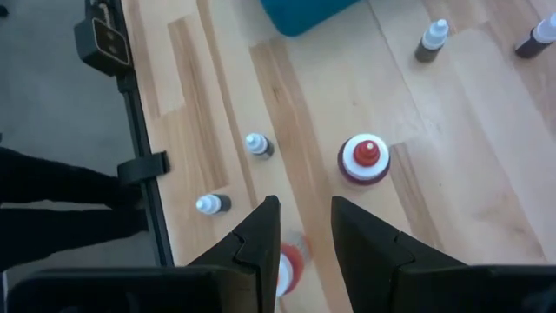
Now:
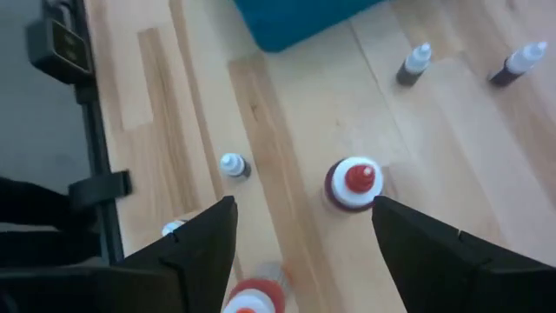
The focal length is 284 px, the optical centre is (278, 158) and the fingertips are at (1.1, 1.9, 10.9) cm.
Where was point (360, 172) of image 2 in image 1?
[365, 149]
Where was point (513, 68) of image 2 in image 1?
[541, 37]
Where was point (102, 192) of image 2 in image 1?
[145, 172]
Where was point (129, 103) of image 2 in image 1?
[164, 90]
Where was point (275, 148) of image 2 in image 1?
[296, 127]
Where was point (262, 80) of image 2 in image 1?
[283, 64]
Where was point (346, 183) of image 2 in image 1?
[354, 158]
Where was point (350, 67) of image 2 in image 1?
[367, 46]
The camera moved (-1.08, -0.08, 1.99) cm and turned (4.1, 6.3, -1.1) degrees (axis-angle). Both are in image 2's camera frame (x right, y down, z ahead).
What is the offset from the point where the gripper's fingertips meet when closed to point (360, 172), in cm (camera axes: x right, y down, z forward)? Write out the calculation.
In image 1: (365, 149)
Lens distortion: small
Corrected for the turn = (365, 149) rotated by (-4.1, -6.3, 1.1) degrees = (332, 171)
Disparity in x = 332 - 360 = -28 px
Pixels from centre = 332 - 278 = 54 px
Depth = (focal length × move right - pixels from centre × move ahead) / disparity = (284 × (-1.08) - 54 × 1.99) / (-28) = (-306.72 - 107.46) / (-28) = -414.18 / (-28) = 14.8 cm
Right of the camera = (x - centre x) × depth / focal length = (360 - 278) × 14.8 / 284 = 4.3 cm
Down from the camera = (y - centre y) × depth / focal length = (172 - 158) × 14.8 / 284 = 0.7 cm
From the fingertips = (right, down, depth) - fingertips = (4.3, 0.7, 14.8) - (1.1, 1.9, 10.9) = (3.2, -1.2, 3.9) cm
Between the fingers? no
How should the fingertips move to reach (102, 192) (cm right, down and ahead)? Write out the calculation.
In image 1: (145, 172)
Lens distortion: small
Corrected for the turn = (145, 172) rotated by (-4.1, -6.3, 1.1) degrees = (103, 191)
Disparity in x = 103 - 102 = 1 px, too small to triangulate
Estimated depth ≈ 26.1 cm
Right of the camera ≈ -16.4 cm
Down from the camera ≈ 3.2 cm
From the fingertips = (right, down, depth) - fingertips = (-16.4, 3.2, 26.1) - (1.1, 1.9, 10.9) = (-17.5, 1.3, 15.2) cm
Between the fingers? no
